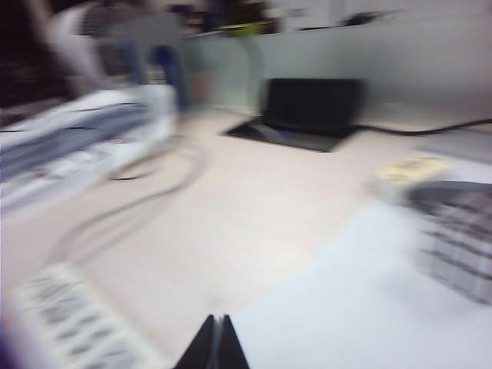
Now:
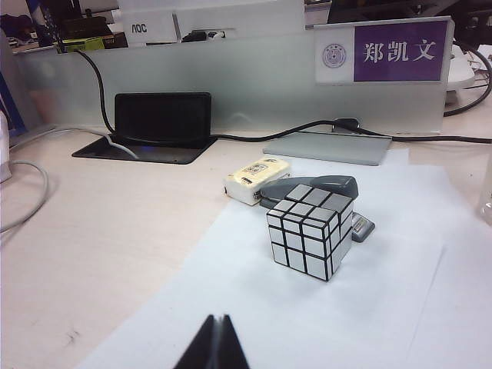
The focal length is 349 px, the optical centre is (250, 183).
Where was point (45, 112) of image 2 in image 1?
[204, 93]
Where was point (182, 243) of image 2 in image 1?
[320, 233]
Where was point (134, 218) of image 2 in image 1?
[274, 200]
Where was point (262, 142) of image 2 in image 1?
[417, 137]
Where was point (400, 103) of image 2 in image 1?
out of view
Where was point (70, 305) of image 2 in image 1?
[214, 270]
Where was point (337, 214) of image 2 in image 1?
out of view
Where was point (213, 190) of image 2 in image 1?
[357, 183]
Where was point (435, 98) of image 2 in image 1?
out of view
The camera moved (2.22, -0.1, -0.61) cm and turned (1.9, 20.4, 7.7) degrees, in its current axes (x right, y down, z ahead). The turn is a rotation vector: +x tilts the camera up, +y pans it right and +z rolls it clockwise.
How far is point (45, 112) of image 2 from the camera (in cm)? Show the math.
Same point in image 1: (204, 93)
Lens distortion: small
With the camera's turn undone = (204, 93) rotated by (-1.9, -20.4, -7.7) degrees = (53, 112)
Shift in x = 53 - 45 = 8 px, too small to triangulate
Estimated depth ≈ 86.4 cm
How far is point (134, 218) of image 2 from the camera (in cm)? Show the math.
Same point in image 1: (274, 200)
Lens distortion: small
With the camera's turn undone = (274, 200) rotated by (-1.9, -20.4, -7.7) degrees = (150, 218)
Shift in x = 150 - 134 = 16 px
Pixels from centre = 150 - 250 = -100 px
Depth = (focal length × move right - pixels from centre × move ahead) / shift = (349 × 2.22 - (-100) × (-0.61)) / 16 = (774.78 - 61) / 16 = 713.78 / 16 = 44.6 cm
